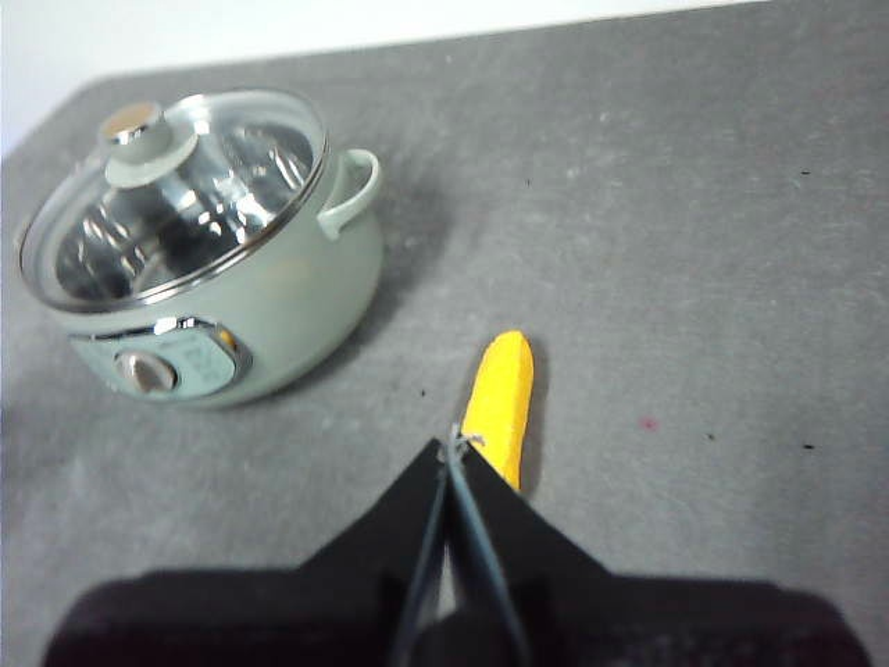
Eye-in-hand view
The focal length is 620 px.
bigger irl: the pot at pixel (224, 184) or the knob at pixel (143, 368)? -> pot
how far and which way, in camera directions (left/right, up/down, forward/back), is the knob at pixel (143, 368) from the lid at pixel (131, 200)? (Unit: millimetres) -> 67 to the right, 133 down, 113 back
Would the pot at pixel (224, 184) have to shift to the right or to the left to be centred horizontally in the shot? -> right
